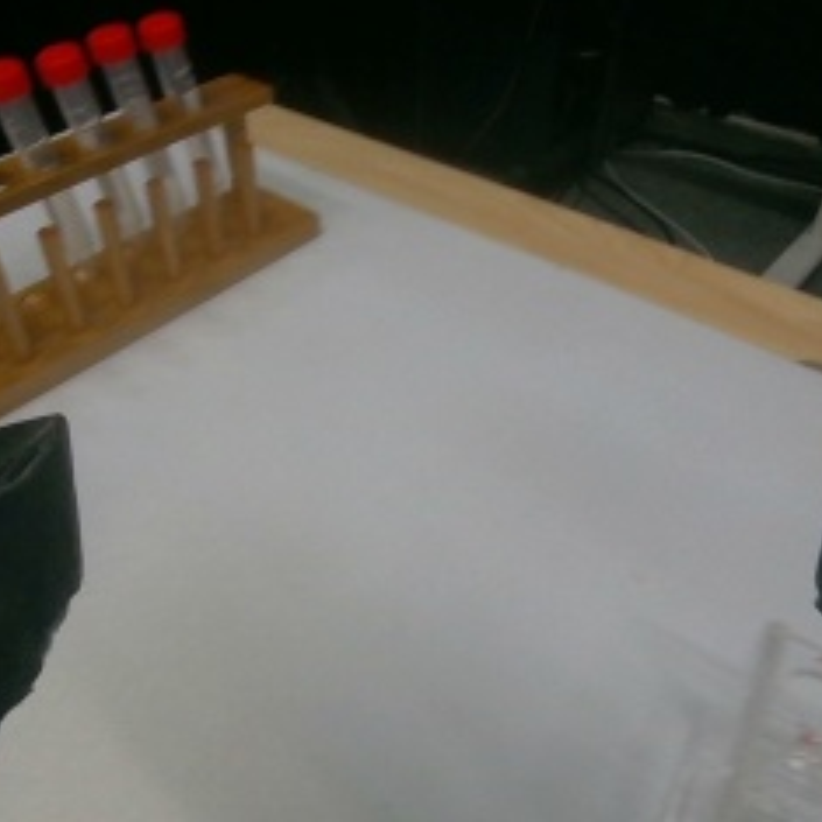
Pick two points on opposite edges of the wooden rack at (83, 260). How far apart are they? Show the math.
Actual size ≈ 9.2 cm
Endpoints: (46, 170), (119, 347)
Size in the image = √((119 − 46)² + (347 − 170)²) = 191 px
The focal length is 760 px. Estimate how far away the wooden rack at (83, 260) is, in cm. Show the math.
Depth = focal length × actual size / size in the image = 760 × 9.2 / 191 = 36.6 cm
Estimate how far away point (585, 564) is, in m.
0.30
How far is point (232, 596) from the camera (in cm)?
28.9
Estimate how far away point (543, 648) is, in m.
0.27
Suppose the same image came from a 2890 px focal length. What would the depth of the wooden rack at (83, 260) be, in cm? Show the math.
Depth = focal length × actual size / size in the image = 2890 × 9.2 / 191 = 139.2 cm
